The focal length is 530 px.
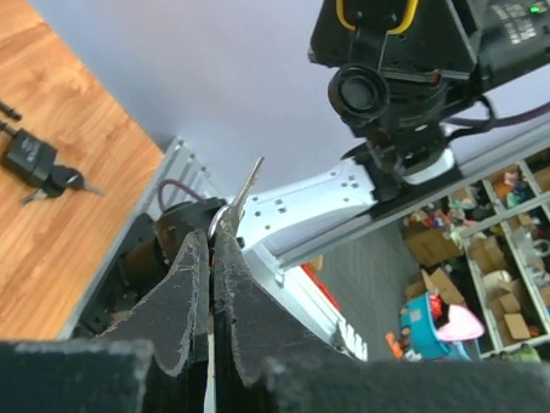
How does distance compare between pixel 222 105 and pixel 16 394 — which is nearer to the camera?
pixel 16 394

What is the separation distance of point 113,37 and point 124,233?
1.085ft

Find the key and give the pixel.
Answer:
(245, 186)

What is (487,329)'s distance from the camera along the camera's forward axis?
4.26 meters

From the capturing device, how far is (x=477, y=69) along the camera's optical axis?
34.3 cm

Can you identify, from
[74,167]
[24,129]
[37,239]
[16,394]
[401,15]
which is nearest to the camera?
[16,394]

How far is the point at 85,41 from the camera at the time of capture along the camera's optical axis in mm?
784

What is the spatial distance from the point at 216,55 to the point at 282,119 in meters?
0.14

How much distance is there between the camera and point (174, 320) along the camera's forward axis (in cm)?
8.5

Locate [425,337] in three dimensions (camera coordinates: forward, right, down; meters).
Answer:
(3.630, 0.980, 0.858)

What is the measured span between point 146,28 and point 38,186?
337 millimetres

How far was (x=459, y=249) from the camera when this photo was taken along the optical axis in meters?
4.76

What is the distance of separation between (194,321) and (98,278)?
0.53 metres

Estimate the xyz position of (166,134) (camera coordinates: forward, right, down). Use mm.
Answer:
(865, -183, -122)

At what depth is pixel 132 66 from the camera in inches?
31.57

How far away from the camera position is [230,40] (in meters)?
0.77

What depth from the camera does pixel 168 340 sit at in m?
0.08
